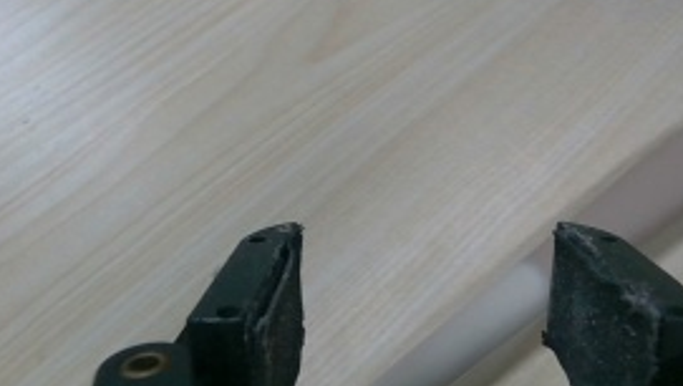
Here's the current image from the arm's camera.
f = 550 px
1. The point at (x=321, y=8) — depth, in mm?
The point at (x=321, y=8) sits about 250 mm away.
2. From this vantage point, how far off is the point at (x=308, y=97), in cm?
I'd say 22 cm.
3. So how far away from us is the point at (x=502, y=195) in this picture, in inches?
That's 7 in.
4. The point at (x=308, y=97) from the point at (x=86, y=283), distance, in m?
Roughly 0.10 m in a straight line.
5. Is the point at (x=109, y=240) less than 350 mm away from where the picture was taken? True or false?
True
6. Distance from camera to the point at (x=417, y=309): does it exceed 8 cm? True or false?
True
